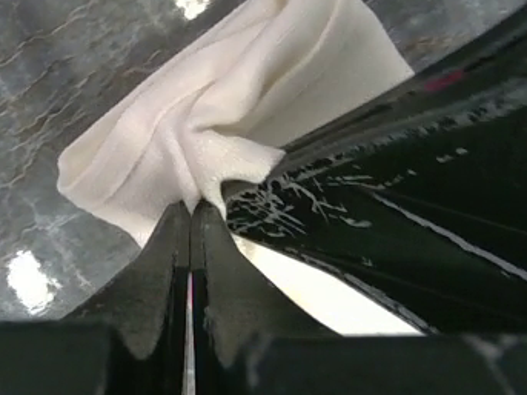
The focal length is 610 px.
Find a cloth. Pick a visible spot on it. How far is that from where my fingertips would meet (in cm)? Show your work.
Where the fingertips would meet: at (192, 217), depth ≈ 14.9 cm
Cloth: at (301, 54), depth ≈ 14.7 cm
Forward = object depth - fingertip depth = 14.7 - 14.9 = -0.2 cm
Right of the fingertips ≈ 2.7 cm
Down from the fingertips ≈ -4.0 cm
Distance = √(forward² + right² + down²) = √((-0.2)² + 2.7² + (-4.0)²) = 4.8 cm
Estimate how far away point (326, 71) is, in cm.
15.3
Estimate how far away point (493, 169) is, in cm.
10.3
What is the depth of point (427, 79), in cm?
11.7
